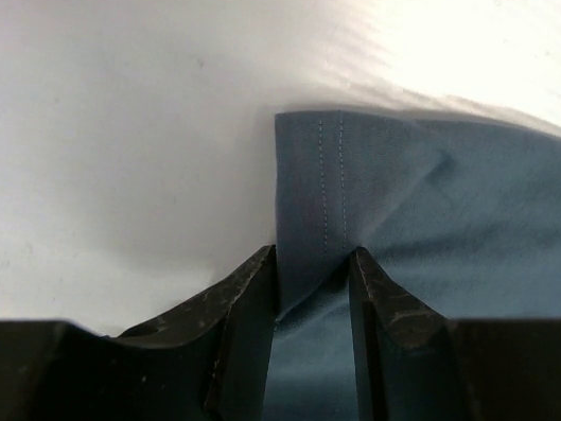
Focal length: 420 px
Locate the stitched hem and estimate the distance from the camera (meters). [331, 183], 0.134 m
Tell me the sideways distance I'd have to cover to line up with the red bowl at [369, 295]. Not in the image.
